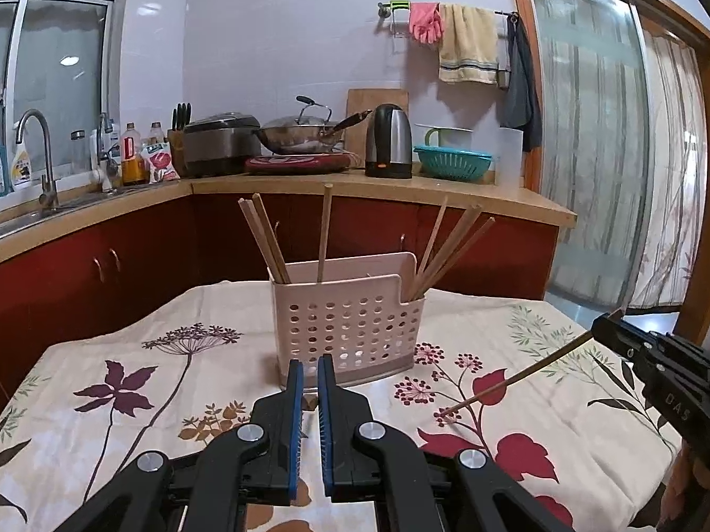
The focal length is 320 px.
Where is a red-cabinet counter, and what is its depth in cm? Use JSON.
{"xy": [96, 261], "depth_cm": 68.6}
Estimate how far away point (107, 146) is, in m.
1.055
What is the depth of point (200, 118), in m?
1.480
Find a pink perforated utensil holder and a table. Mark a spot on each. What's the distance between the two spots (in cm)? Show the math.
Pink perforated utensil holder: pixel (349, 327), depth ≈ 35.5 cm
Table: pixel (122, 409), depth ≈ 33.3 cm
Offset in the image plane ≈ 29.6 cm
Depth offset = 35.5 - 33.3 = 2.2 cm
Straight-line distance = √(offset in the image plane² + depth offset²) = √(29.6² + 2.2²) = 29.7 cm
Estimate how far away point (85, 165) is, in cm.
110.0
